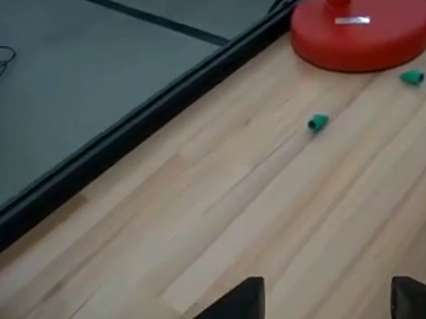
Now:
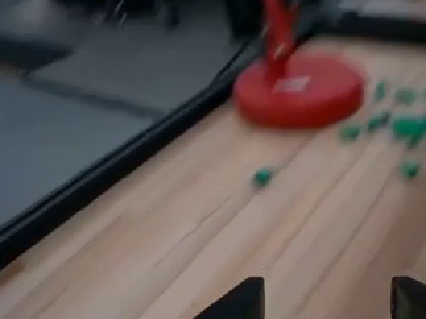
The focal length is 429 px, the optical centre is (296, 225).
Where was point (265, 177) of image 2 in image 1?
[321, 122]
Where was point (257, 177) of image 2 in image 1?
[312, 122]
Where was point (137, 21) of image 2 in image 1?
out of view
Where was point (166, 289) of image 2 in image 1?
[220, 234]
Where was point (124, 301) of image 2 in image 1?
[180, 243]
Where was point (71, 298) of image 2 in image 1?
[131, 236]
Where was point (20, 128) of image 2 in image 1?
[68, 44]
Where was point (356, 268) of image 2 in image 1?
[411, 228]
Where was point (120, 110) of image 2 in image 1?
[166, 28]
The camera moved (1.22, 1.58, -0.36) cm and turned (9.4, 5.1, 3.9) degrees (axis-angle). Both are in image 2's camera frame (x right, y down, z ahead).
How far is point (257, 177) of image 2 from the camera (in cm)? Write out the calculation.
In image 1: (312, 122)
Lens distortion: small
With the camera's turn undone = (312, 122) rotated by (-9.4, -5.1, -3.9) degrees = (269, 195)
Disparity in y = 195 - 177 = 18 px
Pixels from centre = 195 - 225 = -30 px
Depth = (focal length * move down - pixels from centre * move ahead) / disparity = (429 * 1.58 - (-30) * (-0.36)) / 18 = (677.82 - 10.8) / 18 = 667.02 / 18 = 37.1 cm
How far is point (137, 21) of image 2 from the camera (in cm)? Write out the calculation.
In image 1: out of view, so can't triangulate
Depth: about 343.1 cm
